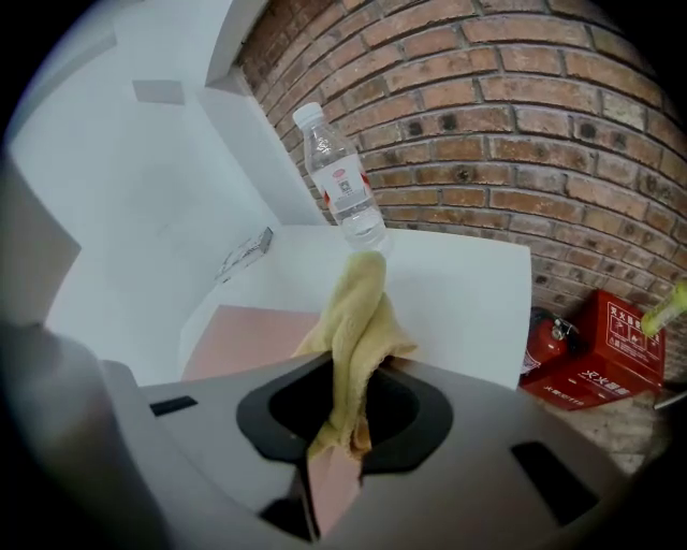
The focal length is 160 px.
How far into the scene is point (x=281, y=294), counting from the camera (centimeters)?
31.3 cm
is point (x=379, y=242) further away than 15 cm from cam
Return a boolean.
true
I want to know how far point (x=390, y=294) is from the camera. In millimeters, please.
211 mm
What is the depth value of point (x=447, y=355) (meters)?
0.135 m
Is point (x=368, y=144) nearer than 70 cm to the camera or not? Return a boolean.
true
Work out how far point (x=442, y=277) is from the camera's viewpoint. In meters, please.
0.192 m
